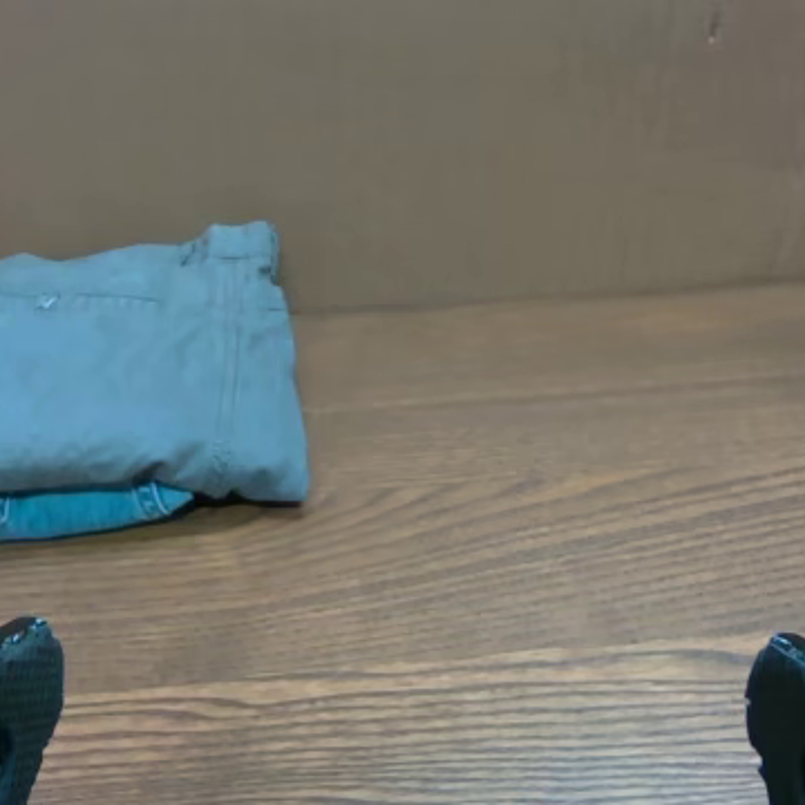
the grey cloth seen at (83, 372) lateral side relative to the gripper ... Left
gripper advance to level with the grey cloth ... 0.279 meters
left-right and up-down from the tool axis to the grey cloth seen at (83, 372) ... 0.173 meters left; 0.081 meters down
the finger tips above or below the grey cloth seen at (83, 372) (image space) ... Below
